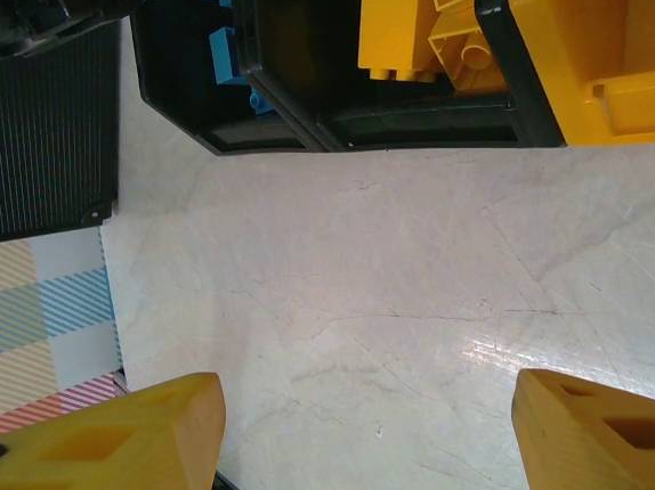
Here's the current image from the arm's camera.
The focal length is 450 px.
Operator: How far ahead of your fingertips is the yellow-orange bin located at 571,55, counting only the way the gripper faces in centimetres? Roughly is fine.
Robot: 7 centimeters
Operator: To aim at the yellow-orange bin located at 571,55, where should the TCP go, across and up or down in centimetres? Roughly is fine.
Robot: right 6 centimeters; up 6 centimeters
